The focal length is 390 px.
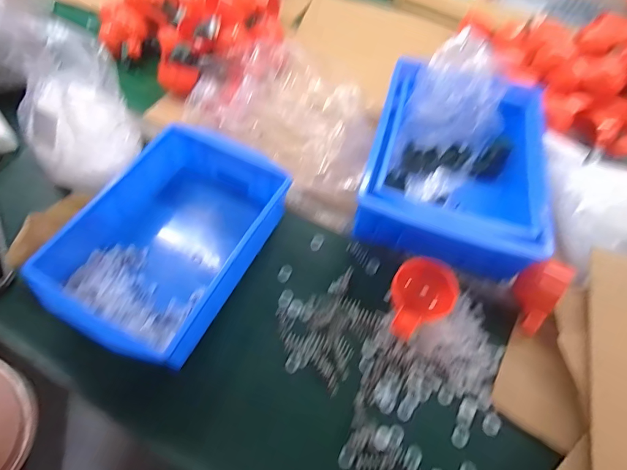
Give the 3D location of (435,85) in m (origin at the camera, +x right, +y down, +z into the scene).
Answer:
(0.151, -0.189, 0.485)

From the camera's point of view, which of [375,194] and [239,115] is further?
[239,115]

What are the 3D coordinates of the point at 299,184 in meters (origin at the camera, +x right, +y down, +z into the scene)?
(-0.020, -0.069, 0.507)

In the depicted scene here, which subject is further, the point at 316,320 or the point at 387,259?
the point at 387,259

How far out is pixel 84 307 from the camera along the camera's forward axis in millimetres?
379

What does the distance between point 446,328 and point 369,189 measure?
0.169m

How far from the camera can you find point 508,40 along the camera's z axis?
2.260 feet

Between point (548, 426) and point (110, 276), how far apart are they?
466mm

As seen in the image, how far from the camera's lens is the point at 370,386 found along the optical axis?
0.401 metres

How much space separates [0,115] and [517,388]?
2.409 ft

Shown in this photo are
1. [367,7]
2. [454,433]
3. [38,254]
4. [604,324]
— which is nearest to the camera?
[38,254]

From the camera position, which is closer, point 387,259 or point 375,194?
point 375,194

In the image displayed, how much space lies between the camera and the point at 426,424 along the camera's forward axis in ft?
1.295

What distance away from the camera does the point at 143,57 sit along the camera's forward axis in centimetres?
63.1

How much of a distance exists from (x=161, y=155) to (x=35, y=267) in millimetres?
182

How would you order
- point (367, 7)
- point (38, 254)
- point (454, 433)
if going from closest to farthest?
point (38, 254)
point (454, 433)
point (367, 7)

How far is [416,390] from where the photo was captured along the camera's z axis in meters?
0.408

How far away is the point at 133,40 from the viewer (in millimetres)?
621

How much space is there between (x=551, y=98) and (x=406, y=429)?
512mm

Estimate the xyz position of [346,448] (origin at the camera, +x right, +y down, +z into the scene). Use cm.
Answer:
(2.8, 19.5, 37.4)

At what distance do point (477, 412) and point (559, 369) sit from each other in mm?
93

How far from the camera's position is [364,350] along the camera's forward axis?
41.8cm

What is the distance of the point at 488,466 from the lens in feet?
1.257
